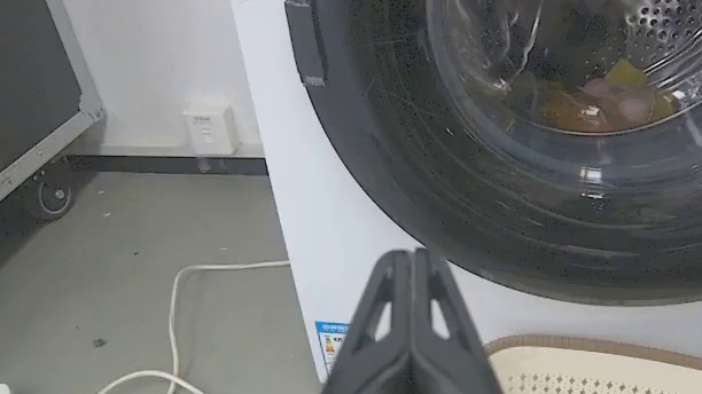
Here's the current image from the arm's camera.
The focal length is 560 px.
The depth of the spot at (187, 280) is 39 in.
The scene depth at the spot at (182, 141) is 50 in.
From the camera's viewpoint, the closer of the spot at (665, 372) and the spot at (273, 226) is the spot at (665, 372).
Measured from the camera, the closer of the spot at (634, 259) and the spot at (82, 99) is the spot at (634, 259).
The depth of the spot at (44, 299) is 40 in.
The spot at (82, 99) and the spot at (665, 372) are 46 in apart.
